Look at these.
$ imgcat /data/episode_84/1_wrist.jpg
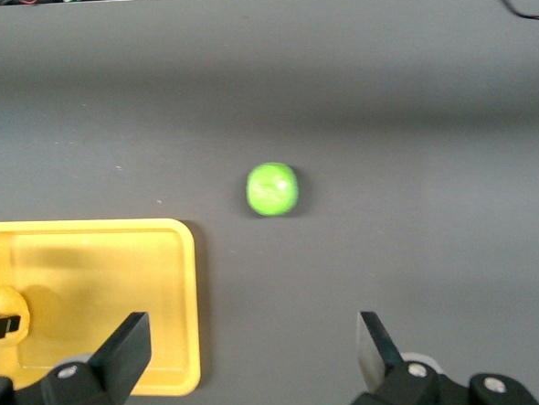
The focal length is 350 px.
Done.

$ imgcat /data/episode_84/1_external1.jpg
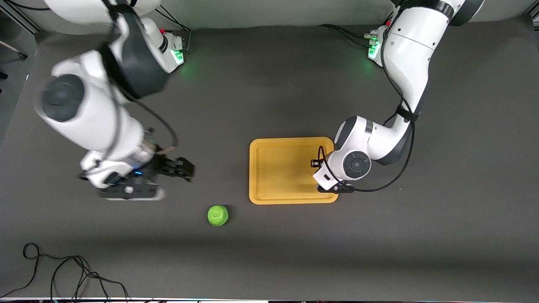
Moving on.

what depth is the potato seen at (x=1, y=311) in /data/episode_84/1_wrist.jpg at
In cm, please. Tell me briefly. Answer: Depth: 50.6 centimetres.
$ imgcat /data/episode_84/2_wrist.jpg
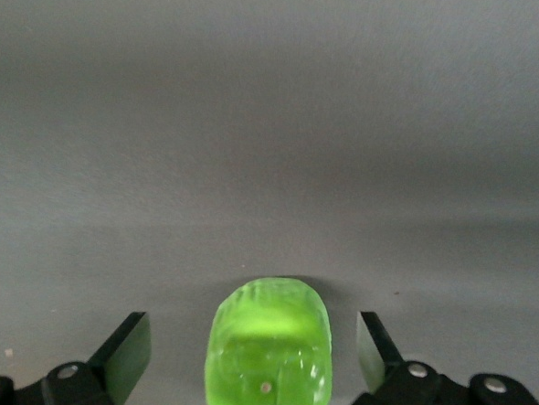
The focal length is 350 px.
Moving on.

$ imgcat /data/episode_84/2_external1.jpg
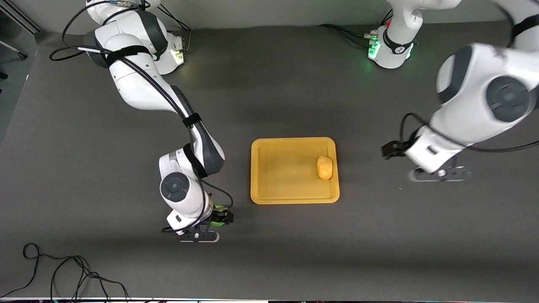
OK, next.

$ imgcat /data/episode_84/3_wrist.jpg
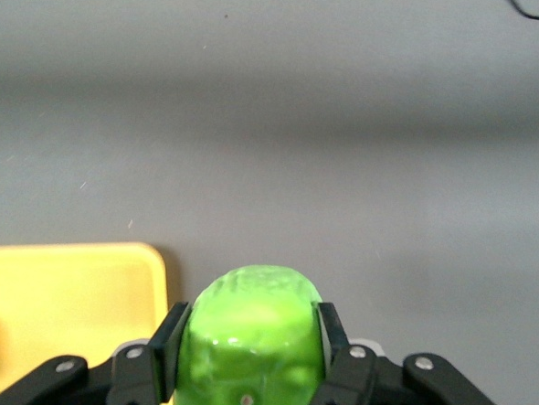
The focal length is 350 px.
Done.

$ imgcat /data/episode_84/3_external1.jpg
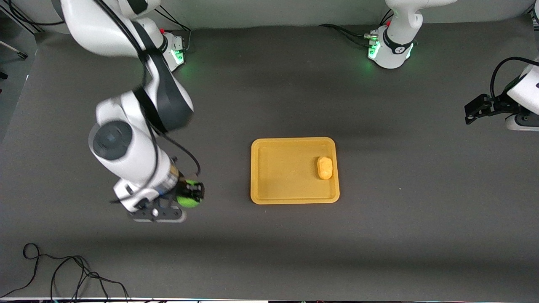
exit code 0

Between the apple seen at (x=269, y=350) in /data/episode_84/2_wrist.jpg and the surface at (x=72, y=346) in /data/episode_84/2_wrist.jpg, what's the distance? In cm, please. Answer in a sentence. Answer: My estimate is 14.2 centimetres.
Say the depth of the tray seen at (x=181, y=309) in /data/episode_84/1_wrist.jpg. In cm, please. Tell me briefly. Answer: Roughly 54.0 centimetres from the viewpoint.
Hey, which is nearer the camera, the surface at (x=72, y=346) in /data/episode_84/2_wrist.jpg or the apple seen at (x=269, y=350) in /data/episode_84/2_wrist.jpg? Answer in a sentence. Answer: The closer one is the apple seen at (x=269, y=350) in /data/episode_84/2_wrist.jpg.
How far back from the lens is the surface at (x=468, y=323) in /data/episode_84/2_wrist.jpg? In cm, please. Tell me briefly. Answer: Around 20.5 centimetres.
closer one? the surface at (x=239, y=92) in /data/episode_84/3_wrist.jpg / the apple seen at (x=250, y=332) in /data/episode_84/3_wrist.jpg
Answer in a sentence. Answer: The apple seen at (x=250, y=332) in /data/episode_84/3_wrist.jpg sits closer.
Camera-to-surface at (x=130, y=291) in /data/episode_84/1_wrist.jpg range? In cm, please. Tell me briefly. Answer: Maybe 54.5 centimetres.
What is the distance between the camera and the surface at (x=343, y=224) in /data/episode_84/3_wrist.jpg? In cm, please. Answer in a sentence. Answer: That's 45.5 centimetres.
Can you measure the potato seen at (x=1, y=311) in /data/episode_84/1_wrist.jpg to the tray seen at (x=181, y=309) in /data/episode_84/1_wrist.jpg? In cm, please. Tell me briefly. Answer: Around 25.2 centimetres, point to point.
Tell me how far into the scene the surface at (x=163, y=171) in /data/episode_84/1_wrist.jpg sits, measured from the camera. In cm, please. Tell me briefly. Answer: Roughly 52.7 centimetres.
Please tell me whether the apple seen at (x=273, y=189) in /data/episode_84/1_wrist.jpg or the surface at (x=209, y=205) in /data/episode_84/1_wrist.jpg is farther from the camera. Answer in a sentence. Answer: The more distant is the surface at (x=209, y=205) in /data/episode_84/1_wrist.jpg.
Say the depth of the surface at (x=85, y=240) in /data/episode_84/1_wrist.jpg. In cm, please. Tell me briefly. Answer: Around 54.5 centimetres.
